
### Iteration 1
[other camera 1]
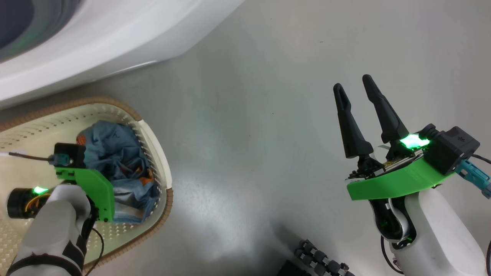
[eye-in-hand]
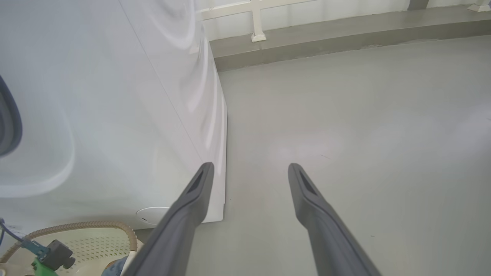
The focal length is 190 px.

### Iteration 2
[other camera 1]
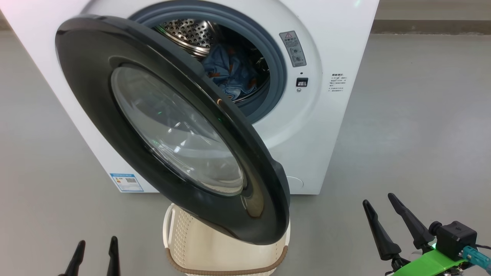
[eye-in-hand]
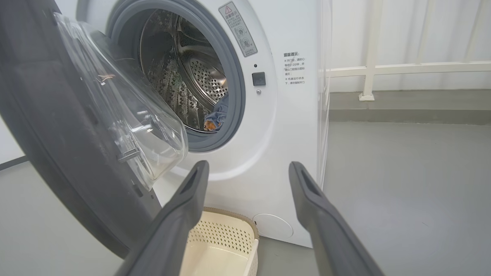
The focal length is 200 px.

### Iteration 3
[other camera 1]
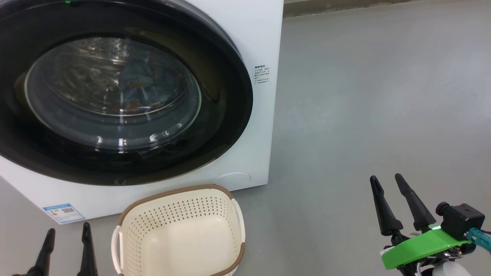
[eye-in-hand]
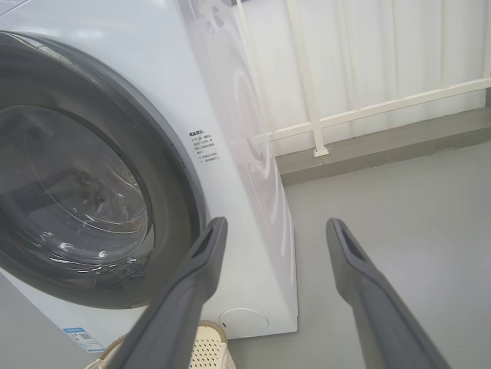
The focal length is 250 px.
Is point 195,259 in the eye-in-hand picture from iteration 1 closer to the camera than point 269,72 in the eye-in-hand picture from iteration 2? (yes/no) no
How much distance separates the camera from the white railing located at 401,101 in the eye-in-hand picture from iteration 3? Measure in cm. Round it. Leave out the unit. 118
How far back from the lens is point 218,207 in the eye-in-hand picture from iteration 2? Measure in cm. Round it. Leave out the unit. 57
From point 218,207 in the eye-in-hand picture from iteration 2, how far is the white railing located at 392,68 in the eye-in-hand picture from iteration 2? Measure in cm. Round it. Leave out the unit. 113
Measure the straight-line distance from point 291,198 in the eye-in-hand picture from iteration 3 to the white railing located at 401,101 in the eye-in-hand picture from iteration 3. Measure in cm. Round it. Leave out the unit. 72
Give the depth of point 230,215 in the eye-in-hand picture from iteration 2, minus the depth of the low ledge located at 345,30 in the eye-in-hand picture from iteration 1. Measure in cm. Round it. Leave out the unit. -42
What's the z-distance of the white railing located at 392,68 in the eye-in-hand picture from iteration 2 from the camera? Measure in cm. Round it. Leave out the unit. 107
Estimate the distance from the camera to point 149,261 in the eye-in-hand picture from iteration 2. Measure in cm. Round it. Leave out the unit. 5
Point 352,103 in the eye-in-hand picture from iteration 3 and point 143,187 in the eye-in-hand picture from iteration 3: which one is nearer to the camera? point 143,187 in the eye-in-hand picture from iteration 3
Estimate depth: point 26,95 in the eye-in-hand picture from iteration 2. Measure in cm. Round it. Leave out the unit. 12
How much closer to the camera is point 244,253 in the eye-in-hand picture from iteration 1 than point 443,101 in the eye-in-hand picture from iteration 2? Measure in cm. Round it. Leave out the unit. 60
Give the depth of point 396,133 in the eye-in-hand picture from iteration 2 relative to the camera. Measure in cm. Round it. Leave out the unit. 98
